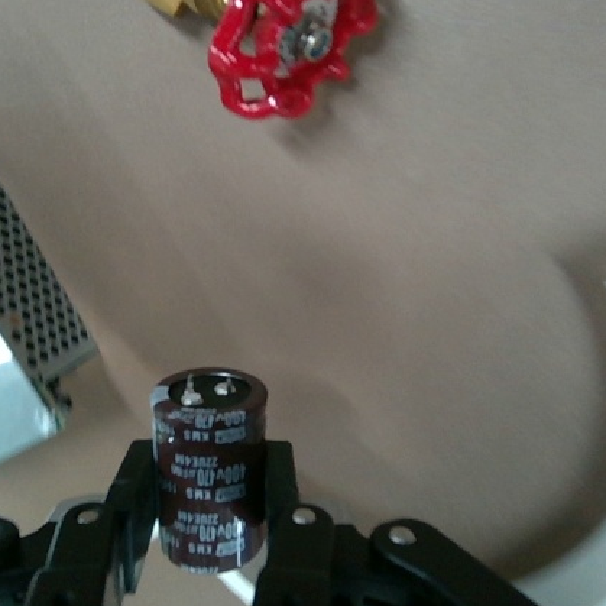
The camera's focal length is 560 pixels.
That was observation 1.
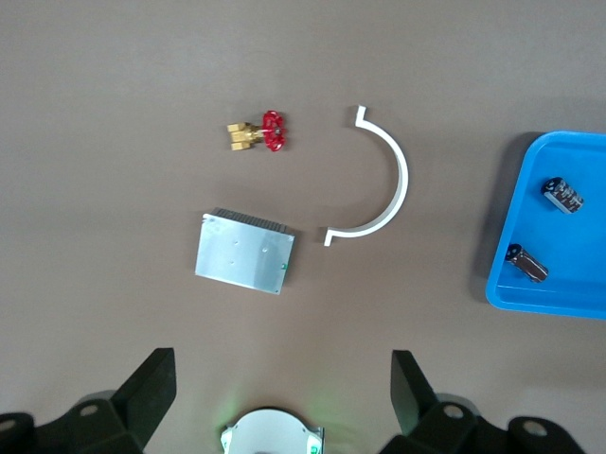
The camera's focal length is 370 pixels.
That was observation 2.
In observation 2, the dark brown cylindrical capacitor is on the right.
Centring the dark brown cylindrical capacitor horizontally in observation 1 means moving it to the right.
